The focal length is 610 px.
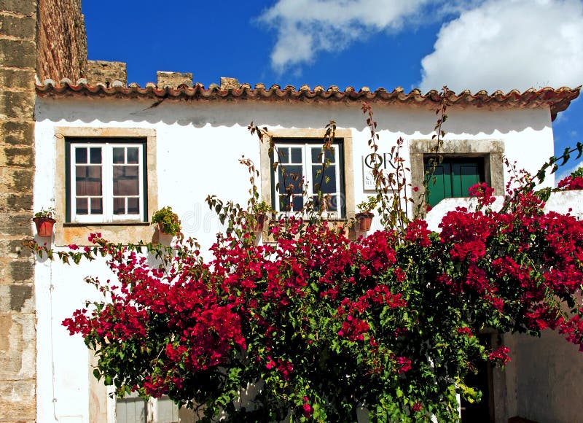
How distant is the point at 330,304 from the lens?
6.15 m

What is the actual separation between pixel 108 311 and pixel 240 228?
2.29 meters

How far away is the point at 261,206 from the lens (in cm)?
753

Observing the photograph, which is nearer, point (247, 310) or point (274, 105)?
point (247, 310)

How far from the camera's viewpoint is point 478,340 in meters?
6.04

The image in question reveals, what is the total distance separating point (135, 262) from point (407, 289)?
2.79m

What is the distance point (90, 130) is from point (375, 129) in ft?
12.2

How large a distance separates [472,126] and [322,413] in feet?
15.1

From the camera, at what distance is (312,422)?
5906mm

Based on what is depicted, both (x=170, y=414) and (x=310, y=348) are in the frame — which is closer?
(x=310, y=348)

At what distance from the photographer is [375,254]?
240 inches

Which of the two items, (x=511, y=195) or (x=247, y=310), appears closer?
(x=247, y=310)

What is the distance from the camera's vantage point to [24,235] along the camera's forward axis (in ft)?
23.8

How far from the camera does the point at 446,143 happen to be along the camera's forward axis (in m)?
8.27

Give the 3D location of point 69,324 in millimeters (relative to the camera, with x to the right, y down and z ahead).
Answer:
(-2086, 1066, 5695)

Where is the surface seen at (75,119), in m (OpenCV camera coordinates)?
(-2.74, -1.16, 7.69)

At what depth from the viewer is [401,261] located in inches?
250

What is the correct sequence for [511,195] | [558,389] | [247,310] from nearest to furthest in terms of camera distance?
[247,310] < [511,195] < [558,389]

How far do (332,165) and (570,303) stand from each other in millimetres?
3391

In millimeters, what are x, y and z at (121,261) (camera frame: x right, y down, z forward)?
(-1727, 507, 6148)

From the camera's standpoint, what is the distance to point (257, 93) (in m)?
7.81

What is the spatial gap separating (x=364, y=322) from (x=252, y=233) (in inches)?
67.1

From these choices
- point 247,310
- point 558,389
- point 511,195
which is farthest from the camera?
point 558,389
